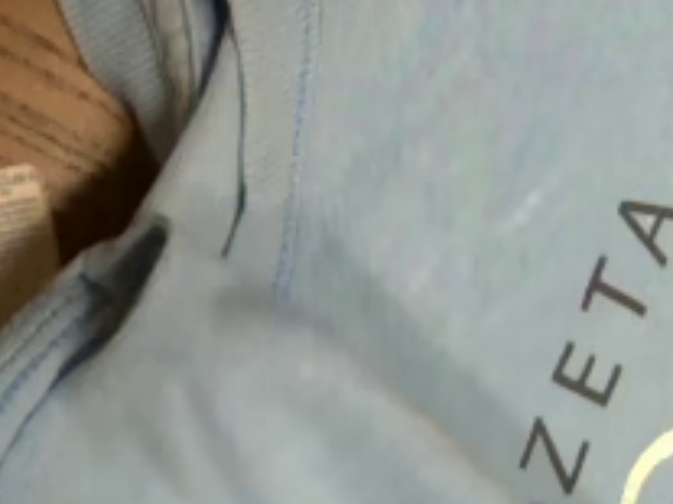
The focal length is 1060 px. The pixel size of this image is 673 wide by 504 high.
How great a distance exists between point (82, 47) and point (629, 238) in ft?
0.364

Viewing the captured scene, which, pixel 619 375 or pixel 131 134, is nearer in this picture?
pixel 131 134

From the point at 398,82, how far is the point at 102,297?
2.60 inches

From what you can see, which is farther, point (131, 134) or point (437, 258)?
point (437, 258)

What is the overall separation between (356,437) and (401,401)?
1.2 centimetres

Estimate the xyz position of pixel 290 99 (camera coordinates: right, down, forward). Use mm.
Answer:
(-8, -27, 187)

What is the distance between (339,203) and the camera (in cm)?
19.2

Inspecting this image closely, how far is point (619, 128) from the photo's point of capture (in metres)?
0.212

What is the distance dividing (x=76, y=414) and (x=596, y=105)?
11.3cm

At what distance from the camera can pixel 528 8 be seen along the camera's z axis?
0.664ft

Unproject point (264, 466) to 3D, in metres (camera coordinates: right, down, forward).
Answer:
(-0.013, 0.037, 0.181)

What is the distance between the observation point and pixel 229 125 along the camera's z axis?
0.182m

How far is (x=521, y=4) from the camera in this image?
0.662 feet

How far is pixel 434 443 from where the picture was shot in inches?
7.58

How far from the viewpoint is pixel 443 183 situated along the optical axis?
20.0 cm

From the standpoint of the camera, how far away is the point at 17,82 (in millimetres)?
170

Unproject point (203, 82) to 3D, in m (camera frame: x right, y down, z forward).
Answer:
(-0.023, -0.029, 0.180)

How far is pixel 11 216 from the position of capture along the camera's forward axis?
0.171 meters
